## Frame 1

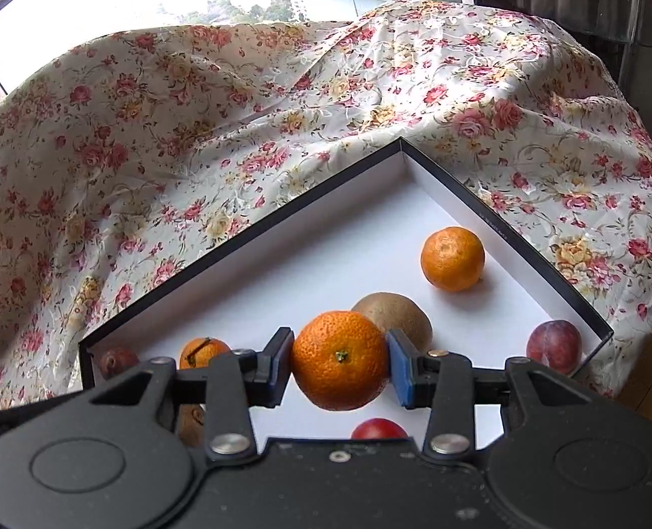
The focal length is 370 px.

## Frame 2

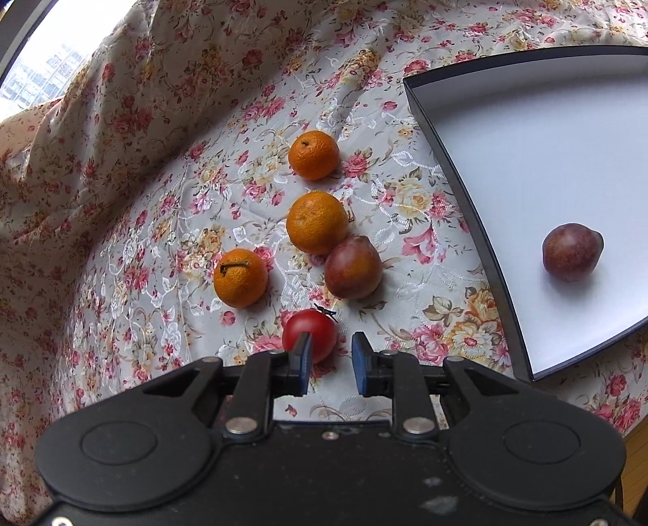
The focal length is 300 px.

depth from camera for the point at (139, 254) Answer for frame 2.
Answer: Roughly 30.4 centimetres
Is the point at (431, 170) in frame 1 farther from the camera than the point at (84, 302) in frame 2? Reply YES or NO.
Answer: NO
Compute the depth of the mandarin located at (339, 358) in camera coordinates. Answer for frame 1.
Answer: Roughly 11.6 centimetres
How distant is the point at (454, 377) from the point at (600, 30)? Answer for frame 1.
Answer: Roughly 54.6 centimetres
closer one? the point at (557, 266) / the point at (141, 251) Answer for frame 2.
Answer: The point at (557, 266)
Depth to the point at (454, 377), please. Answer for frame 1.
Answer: Roughly 8.0 centimetres
